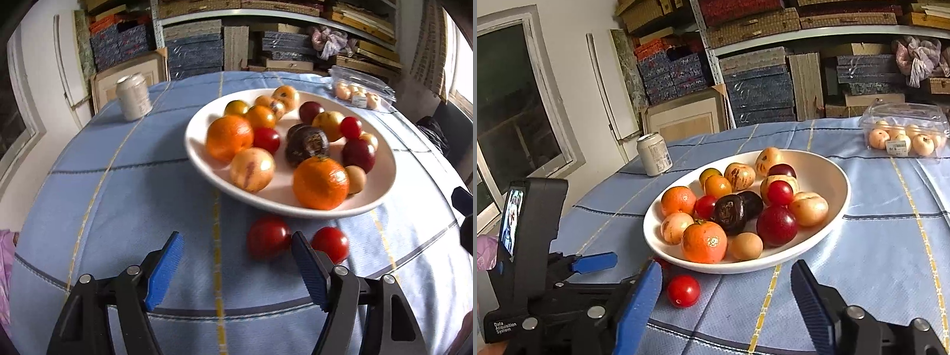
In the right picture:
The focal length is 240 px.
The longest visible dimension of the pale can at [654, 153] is 9 centimetres.
